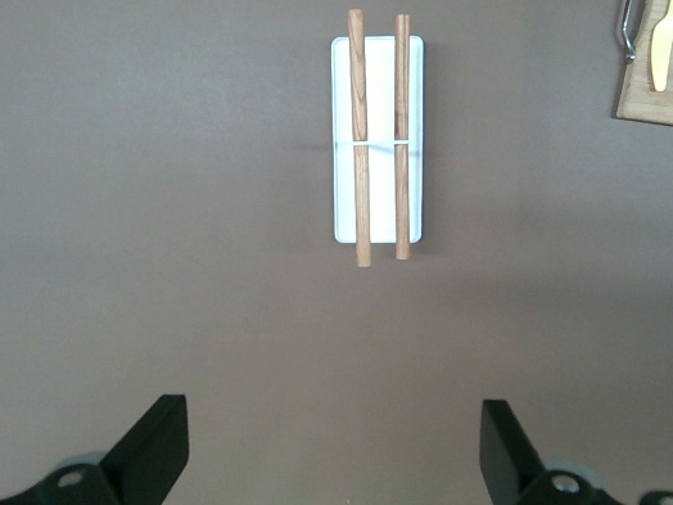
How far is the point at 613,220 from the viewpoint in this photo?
1.931 feet

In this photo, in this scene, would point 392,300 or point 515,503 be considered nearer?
point 515,503

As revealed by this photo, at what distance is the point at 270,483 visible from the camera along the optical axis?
70.6 centimetres

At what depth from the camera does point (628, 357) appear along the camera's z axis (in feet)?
2.04

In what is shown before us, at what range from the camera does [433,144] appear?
590 mm

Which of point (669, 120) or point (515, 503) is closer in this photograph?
point (515, 503)

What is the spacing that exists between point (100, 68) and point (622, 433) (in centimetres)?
81.1

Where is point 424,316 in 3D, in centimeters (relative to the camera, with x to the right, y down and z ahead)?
(11.3, 8.2, 63.6)

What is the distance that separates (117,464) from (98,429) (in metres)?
0.68

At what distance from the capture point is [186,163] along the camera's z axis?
2.040 ft

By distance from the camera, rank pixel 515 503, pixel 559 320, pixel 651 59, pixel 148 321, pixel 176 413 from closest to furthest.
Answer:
pixel 515 503
pixel 176 413
pixel 651 59
pixel 559 320
pixel 148 321

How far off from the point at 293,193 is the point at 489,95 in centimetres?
26.3

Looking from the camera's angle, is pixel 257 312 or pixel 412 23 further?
pixel 257 312

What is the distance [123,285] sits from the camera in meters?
0.66

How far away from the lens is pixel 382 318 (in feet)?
2.10

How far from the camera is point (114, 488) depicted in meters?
0.12

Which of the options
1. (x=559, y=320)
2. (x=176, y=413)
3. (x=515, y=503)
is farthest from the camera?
(x=559, y=320)

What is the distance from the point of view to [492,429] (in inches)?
5.40

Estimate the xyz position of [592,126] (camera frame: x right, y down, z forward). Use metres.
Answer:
(0.305, -0.150, 0.568)

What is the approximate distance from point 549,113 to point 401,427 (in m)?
0.44

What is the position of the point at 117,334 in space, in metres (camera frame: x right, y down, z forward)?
(-0.289, 0.109, 0.678)

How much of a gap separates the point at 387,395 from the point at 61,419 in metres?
0.45

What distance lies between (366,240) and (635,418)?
457 mm
